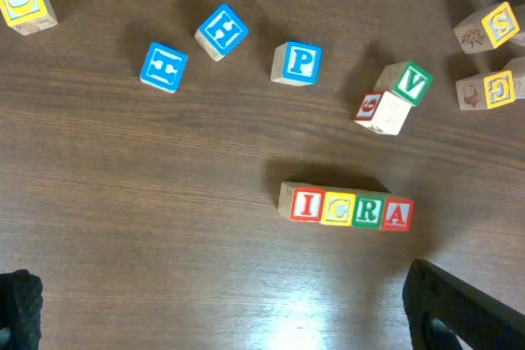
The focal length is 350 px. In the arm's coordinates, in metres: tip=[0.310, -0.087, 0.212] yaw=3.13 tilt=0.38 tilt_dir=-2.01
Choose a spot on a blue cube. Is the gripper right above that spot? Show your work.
Blue cube: pixel (164, 61)
Going straight down, the gripper lands at: (170, 175)
Gap right in the image ≈ -0.006 m
Gap up in the image ≈ 0.094 m
Image right, in the arm's axes = (cos(yaw), sin(yaw)) = (cos(3.13), sin(3.13)) = (-1.000, 0.012)
Image up, in the arm's axes = (-sin(yaw), cos(yaw)) = (-0.012, -1.000)
Move = gap right · image right + gap up · image up = -0.006 · (-1.000, 0.012) + 0.094 · (-0.012, -1.000) = (0.005, -0.094) m
Goal = tip + move = (0.310, -0.087) + (0.005, -0.094) = (0.315, -0.181) m
Length of the move = √(0.005² + (-0.094)²) = 0.094 m
Lined up (within 0.02 m)? 0.094 ≥ 0.02, so no
